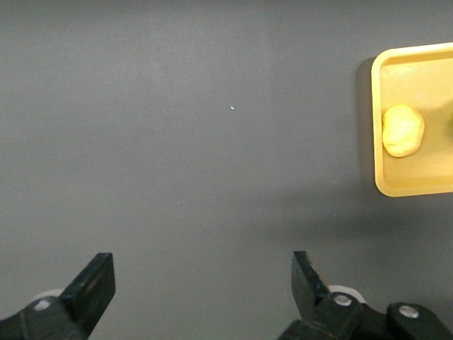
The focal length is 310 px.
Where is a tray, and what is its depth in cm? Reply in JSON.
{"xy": [429, 77], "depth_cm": 55.1}
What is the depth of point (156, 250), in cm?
62.9
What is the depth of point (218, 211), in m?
0.611
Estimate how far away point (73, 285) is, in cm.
11.9
